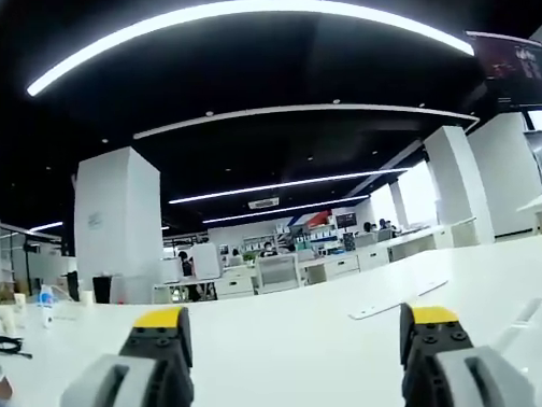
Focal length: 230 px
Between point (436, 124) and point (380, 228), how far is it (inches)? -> 108.0 in.
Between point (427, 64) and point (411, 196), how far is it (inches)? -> 149.8 in.
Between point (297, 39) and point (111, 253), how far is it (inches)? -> 127.3 in.
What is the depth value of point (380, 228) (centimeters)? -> 491.9 cm.
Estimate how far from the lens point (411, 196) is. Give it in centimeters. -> 505.1 cm.
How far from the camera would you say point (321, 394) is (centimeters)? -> 19.6 cm.
